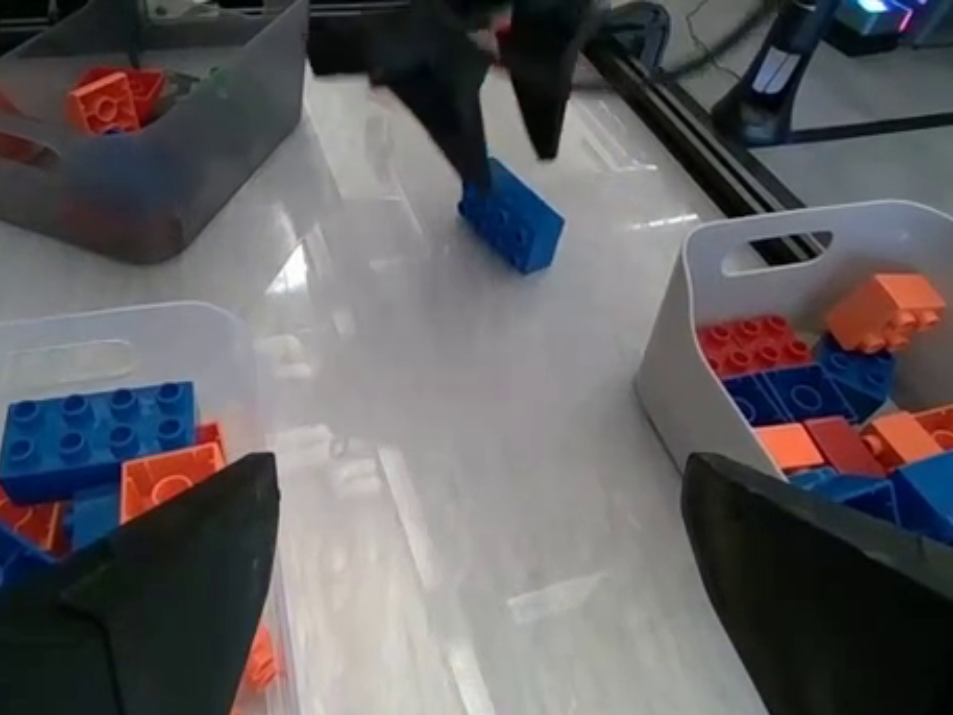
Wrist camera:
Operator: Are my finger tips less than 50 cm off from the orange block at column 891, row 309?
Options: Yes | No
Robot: Yes
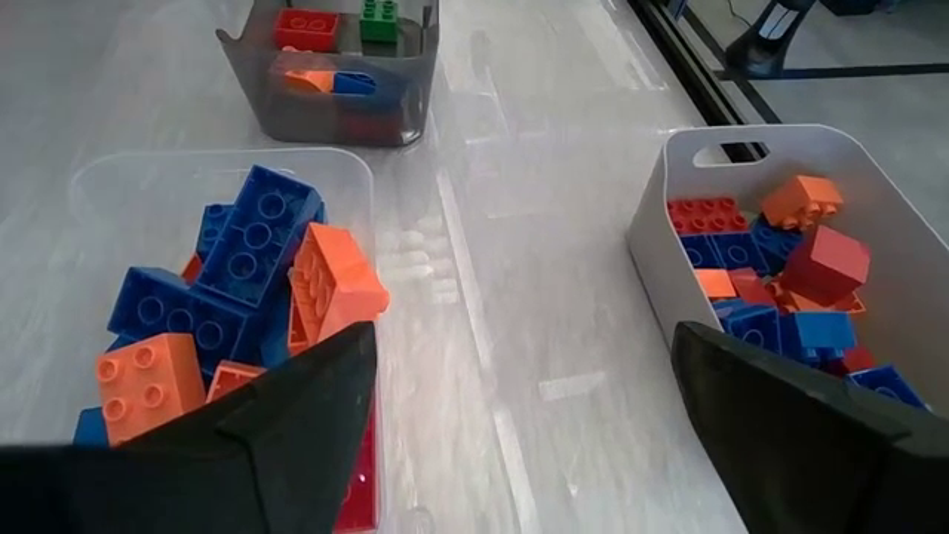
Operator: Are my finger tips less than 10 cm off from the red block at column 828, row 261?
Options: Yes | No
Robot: No
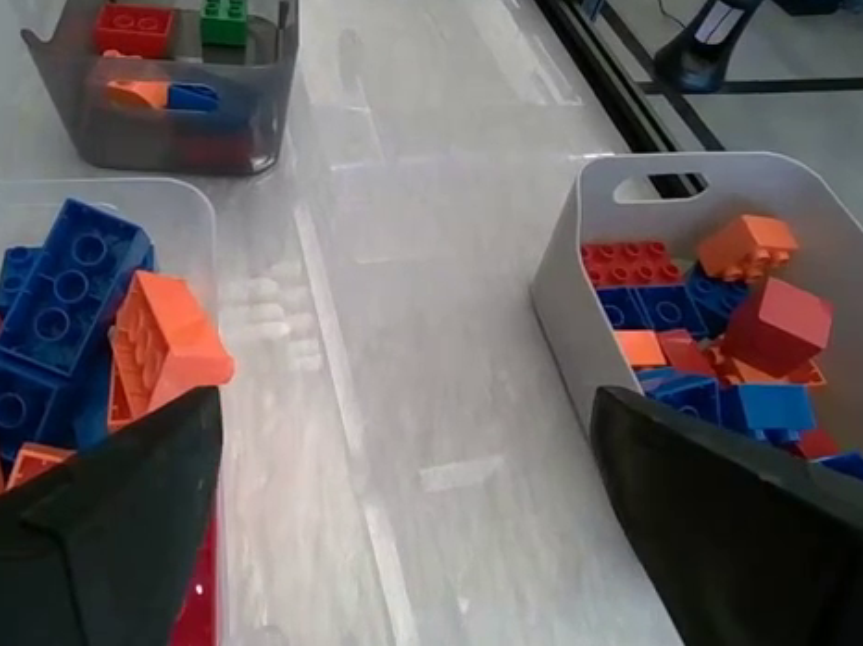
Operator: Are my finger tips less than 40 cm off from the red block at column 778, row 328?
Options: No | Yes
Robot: Yes
